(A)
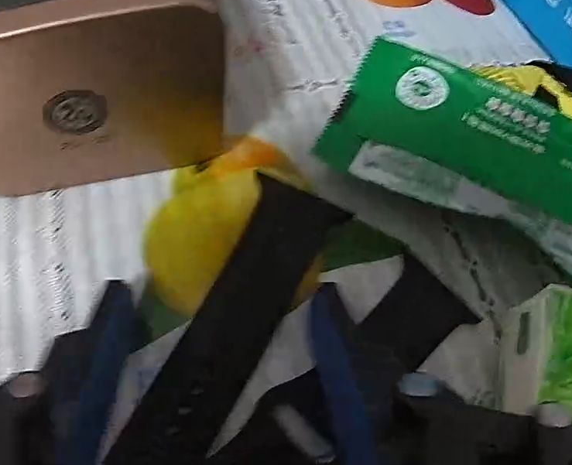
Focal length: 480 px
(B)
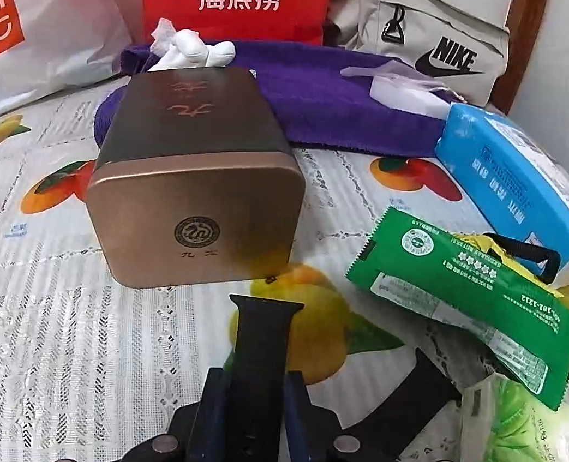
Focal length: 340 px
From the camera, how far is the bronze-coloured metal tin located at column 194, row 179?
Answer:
0.111 m.
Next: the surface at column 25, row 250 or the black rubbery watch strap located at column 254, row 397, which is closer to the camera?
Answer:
The black rubbery watch strap located at column 254, row 397.
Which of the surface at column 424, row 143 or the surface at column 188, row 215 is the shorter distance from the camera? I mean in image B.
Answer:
The surface at column 188, row 215.
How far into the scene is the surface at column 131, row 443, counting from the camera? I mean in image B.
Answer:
0.092 m.
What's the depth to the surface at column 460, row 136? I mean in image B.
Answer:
0.244 m.
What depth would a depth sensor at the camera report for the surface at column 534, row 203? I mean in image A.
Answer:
0.125 m.
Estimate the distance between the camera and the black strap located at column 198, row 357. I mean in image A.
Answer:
0.119 m.
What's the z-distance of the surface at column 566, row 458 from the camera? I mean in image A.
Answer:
0.064 m.
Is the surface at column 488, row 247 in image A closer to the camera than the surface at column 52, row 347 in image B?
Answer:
No.
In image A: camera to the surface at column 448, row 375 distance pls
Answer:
0.126 m.
